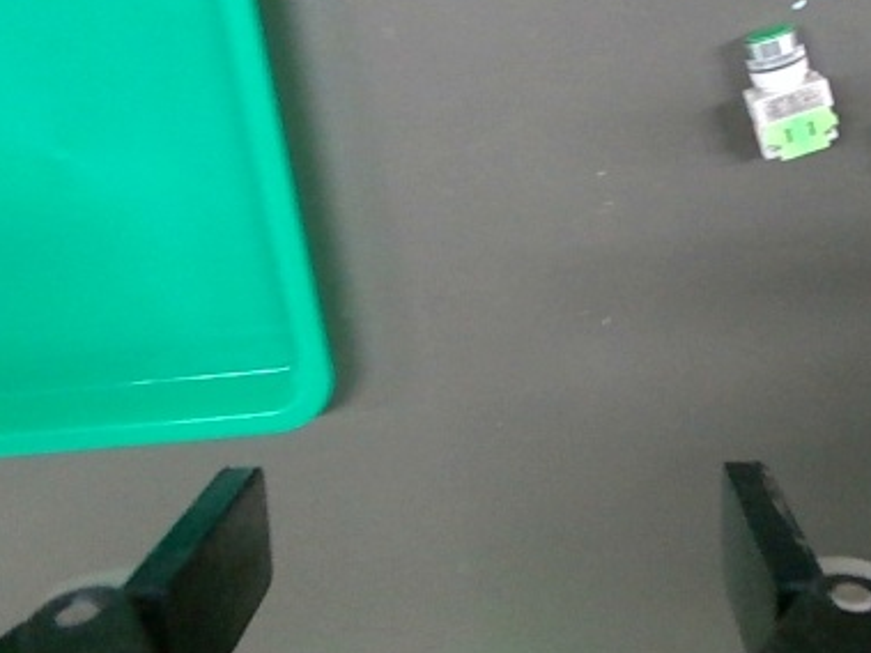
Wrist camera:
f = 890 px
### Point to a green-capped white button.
column 787, row 95

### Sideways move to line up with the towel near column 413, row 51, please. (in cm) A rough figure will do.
No towel in view.

